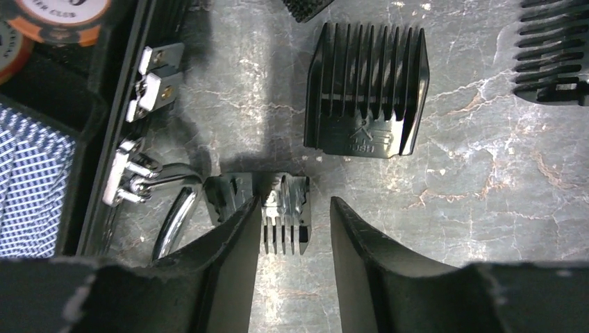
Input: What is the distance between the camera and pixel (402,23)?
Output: 11.7 cm.
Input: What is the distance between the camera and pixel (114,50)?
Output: 9.1 cm.
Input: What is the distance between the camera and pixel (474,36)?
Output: 11.8 cm.
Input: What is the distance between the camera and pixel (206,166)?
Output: 15.6 cm.
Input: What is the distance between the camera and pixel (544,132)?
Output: 13.4 cm.
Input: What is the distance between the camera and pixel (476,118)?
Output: 13.4 cm.
